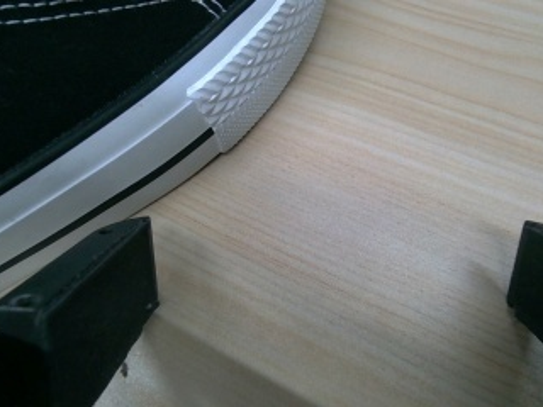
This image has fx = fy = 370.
the point at 301,89 z distance from camera: 13.1cm
the sole at pixel 250,77 depth value: 10.4cm
the point at 540,194 distance from viewpoint: 10.8cm
camera range to the point at 416,43: 13.8cm
the point at 148,280 camera distance: 8.1cm
